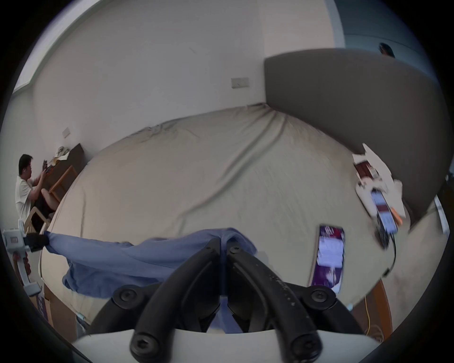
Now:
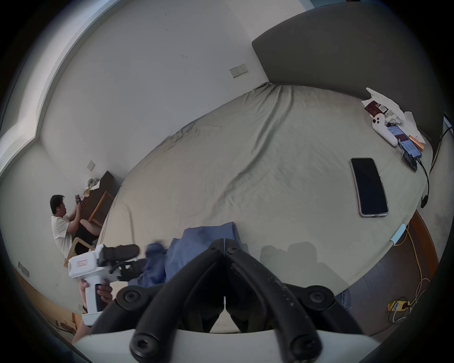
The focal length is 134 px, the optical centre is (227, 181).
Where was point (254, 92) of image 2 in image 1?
[246, 109]
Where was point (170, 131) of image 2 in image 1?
[151, 122]
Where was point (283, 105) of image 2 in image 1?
[270, 134]
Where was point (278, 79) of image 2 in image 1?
[275, 104]
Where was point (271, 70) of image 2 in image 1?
[272, 93]
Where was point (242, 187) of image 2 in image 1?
[193, 222]
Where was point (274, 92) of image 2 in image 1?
[266, 116]
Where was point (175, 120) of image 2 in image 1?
[159, 113]
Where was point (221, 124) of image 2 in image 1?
[200, 133]
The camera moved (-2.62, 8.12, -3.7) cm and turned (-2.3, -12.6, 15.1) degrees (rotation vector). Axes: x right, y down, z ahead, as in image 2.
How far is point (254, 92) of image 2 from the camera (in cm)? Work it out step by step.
Same point in image 1: (246, 109)
Lens distortion: too large to triangulate
Depth by eye ~ 104.1 cm
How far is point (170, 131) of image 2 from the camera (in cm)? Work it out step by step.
Same point in image 1: (151, 122)
Lens distortion: too large to triangulate
Depth by eye ~ 130.2 cm
